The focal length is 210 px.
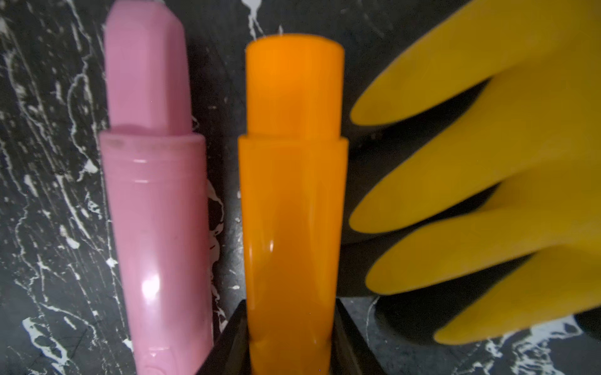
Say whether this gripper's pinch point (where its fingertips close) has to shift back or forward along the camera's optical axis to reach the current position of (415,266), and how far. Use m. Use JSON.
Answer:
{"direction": "back", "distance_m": 0.025}

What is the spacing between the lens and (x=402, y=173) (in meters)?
0.065

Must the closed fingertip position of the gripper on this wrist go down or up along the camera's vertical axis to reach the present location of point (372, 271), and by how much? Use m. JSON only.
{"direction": "up", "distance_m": 0.024}

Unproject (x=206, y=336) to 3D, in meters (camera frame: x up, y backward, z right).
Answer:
(-0.064, -0.098, -0.040)

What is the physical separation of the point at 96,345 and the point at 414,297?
205 mm

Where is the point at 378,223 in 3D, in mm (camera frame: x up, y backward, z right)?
(-10, -70, 29)

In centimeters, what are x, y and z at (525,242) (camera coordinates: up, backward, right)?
(-1.4, -6.3, 7.0)

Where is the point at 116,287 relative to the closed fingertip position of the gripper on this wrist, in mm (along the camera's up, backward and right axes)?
(-3, -31, -106)

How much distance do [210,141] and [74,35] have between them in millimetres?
64

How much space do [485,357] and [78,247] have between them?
0.231m

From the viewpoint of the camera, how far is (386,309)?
9.9cm

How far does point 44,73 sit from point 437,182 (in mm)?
159

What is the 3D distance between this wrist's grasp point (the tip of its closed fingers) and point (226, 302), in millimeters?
46

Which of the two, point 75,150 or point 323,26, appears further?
point 75,150

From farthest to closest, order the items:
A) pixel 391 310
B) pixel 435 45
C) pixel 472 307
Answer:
pixel 391 310
pixel 472 307
pixel 435 45

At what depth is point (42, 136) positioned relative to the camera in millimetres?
100

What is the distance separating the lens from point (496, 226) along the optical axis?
0.063m

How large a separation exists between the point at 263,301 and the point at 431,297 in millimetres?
67

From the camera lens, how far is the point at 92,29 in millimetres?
82

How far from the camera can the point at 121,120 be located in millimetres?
66

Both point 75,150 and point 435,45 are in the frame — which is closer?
point 435,45

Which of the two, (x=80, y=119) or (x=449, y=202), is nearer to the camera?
(x=449, y=202)

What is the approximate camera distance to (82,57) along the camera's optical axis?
8.6 centimetres

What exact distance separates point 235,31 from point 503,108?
0.289ft

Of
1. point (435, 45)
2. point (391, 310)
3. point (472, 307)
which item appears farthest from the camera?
point (391, 310)

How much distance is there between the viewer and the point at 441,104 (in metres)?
0.066

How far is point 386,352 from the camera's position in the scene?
11.8 centimetres
